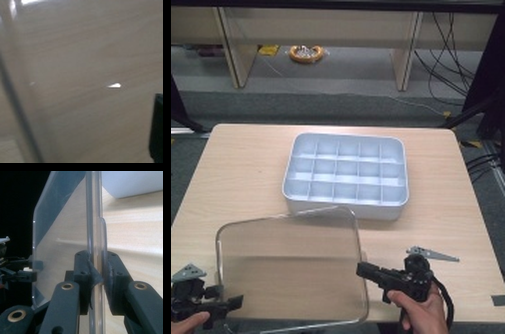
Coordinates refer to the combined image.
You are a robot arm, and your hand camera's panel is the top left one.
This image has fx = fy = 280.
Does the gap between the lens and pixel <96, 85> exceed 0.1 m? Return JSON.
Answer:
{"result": true}
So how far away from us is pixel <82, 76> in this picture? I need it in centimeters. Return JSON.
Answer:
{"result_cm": 13.6}
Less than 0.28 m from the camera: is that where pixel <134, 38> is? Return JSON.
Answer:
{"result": true}
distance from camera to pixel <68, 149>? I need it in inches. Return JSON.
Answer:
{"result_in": 4.4}
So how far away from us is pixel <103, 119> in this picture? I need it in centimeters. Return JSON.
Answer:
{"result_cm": 12.8}
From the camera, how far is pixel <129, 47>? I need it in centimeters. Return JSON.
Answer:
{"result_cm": 16.5}
